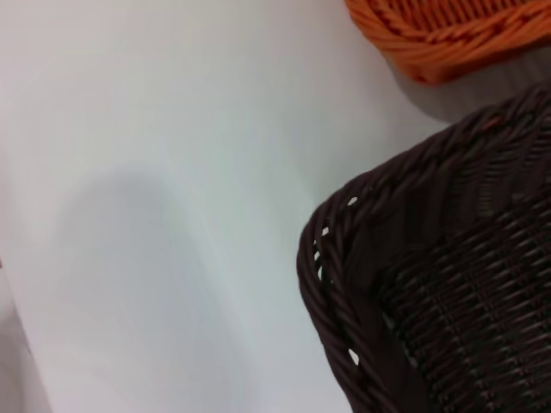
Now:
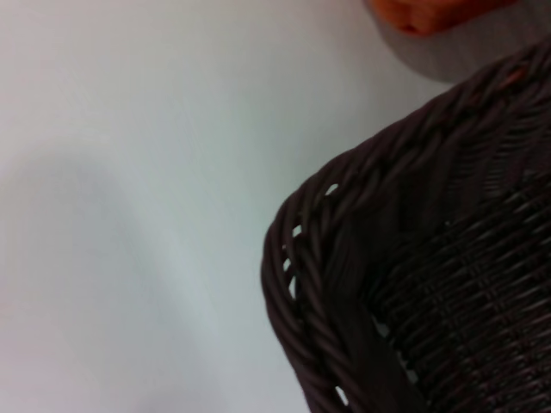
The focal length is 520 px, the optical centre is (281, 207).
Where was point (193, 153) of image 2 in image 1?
[238, 174]
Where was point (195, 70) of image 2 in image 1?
[243, 107]
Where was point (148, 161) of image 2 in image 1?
[202, 179]
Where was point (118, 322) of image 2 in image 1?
[172, 311]
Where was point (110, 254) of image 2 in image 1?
[167, 254]
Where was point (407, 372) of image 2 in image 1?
[409, 358]
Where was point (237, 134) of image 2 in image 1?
[275, 160]
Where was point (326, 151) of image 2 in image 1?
[349, 175]
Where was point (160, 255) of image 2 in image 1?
[208, 257]
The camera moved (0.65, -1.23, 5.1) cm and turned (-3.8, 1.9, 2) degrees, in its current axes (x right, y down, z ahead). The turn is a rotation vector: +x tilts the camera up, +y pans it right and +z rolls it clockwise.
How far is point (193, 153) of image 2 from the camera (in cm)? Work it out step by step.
Same point in image 1: (238, 174)
Lens distortion: small
Corrected for the turn = (238, 174) rotated by (3.8, -1.9, -2) degrees = (219, 141)
Disparity in x = 219 - 193 = 26 px
Pixels from centre = 219 - 281 = -62 px
Depth = (focal length * move right - pixels from centre * move ahead) / disparity = (520 * 0.65 - (-62) * 5.1) / 26 = (338 - (-316.2)) / 26 = 654.2 / 26 = 25.2 cm
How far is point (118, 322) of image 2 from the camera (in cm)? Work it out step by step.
Same point in image 1: (172, 311)
Lens distortion: small
Corrected for the turn = (172, 311) rotated by (3.8, -1.9, -2) degrees = (158, 280)
Disparity in y = 280 - 322 = -42 px
Pixels from centre = 280 - 207 = 73 px
Depth = (focal length * move down - pixels from centre * move ahead) / disparity = (520 * (-1.23) - 73 * 5.1) / (-42) = (-639.6 - 372.3) / (-42) = -1011.9 / (-42) = 24.1 cm
